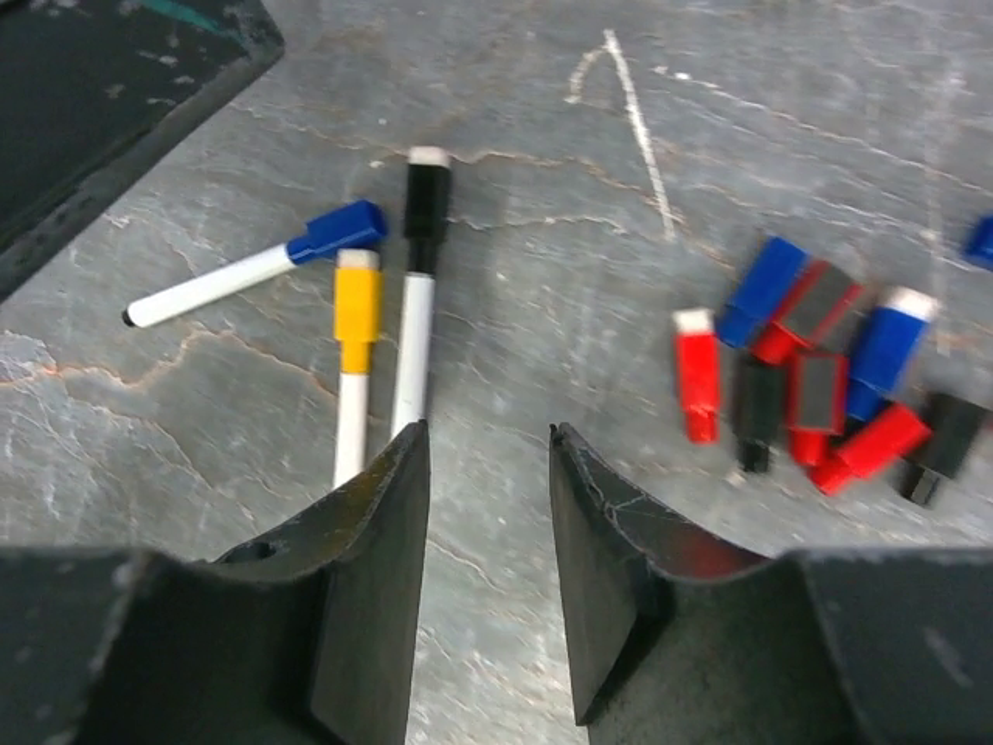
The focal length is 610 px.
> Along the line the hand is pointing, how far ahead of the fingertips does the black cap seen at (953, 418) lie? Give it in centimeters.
1.7 cm
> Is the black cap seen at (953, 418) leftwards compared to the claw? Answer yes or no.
no
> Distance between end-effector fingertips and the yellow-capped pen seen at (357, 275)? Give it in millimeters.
83 mm
